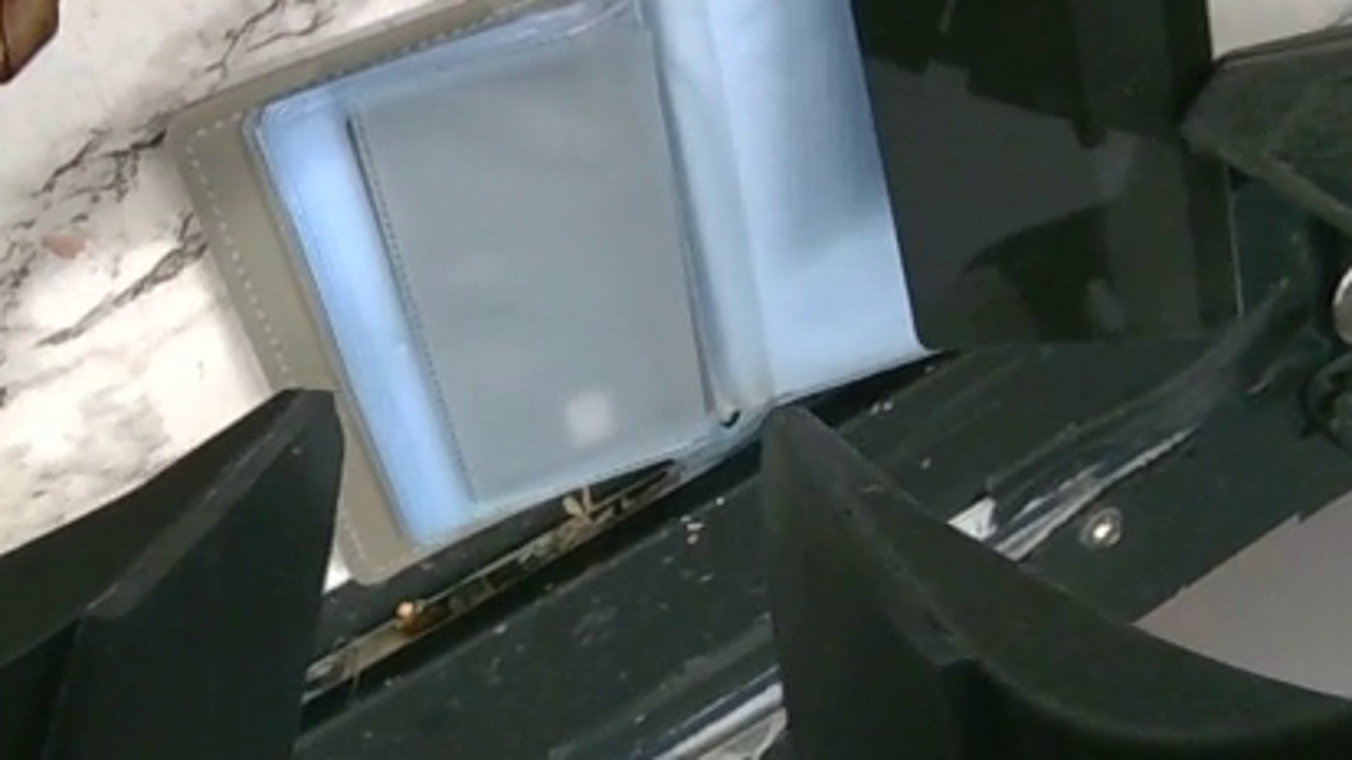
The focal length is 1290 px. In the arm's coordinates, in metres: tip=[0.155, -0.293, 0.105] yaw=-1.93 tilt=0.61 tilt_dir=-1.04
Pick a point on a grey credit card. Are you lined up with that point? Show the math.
Grey credit card: at (528, 247)
Spot straight below the gripper: (356, 210)
Offset right in the picture: about 0.031 m
Offset up in the picture: about -0.012 m
Picture right, in the arm's axes = (cos(yaw), sin(yaw)) = (cos(-1.93), sin(-1.93)) = (-0.352, -0.936)
Picture up, in the arm's axes = (-sin(yaw), cos(yaw)) = (0.936, -0.352)
Move = offset right * picture right + offset up * picture up = 0.031 * (-0.352, -0.936) + (-0.012) * (0.936, -0.352) = (-0.022, -0.025) m
New position = tip + move = (0.155, -0.293) + (-0.022, -0.025) = (0.133, -0.318) m
Distance to move = sqrt((-0.022)^2 + (-0.025)^2) = 0.033 m
Lined up (within 0.02 m)? 0.033 >= 0.02, so no
